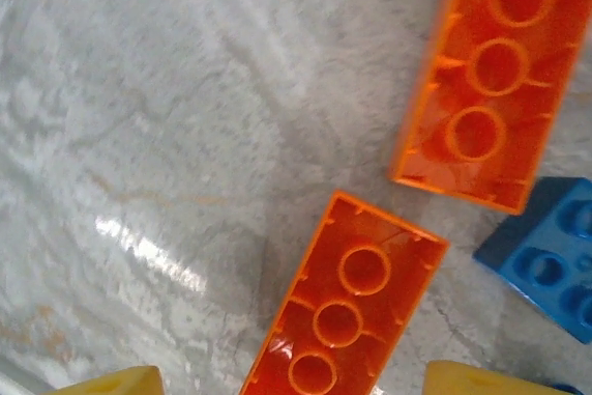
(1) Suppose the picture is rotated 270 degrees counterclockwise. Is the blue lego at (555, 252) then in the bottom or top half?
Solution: bottom
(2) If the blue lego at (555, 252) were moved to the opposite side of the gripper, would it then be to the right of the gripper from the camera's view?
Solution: no
